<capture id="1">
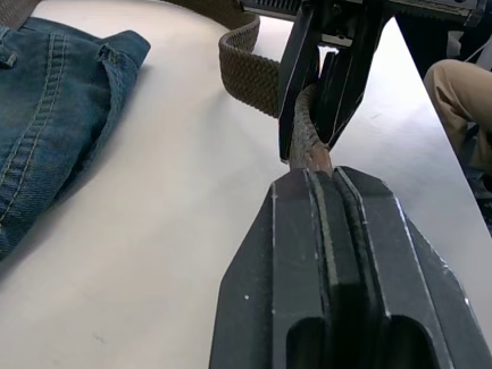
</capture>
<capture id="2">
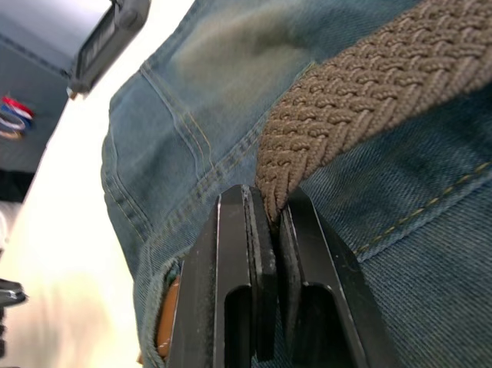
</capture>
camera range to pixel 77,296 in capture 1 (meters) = 0.185
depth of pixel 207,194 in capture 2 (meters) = 0.161
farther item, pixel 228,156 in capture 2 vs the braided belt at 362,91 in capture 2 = pixel 228,156 in capture 2
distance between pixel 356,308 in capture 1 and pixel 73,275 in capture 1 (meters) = 0.158
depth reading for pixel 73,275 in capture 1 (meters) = 0.192
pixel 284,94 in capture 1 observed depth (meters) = 0.199
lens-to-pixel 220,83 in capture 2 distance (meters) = 0.201
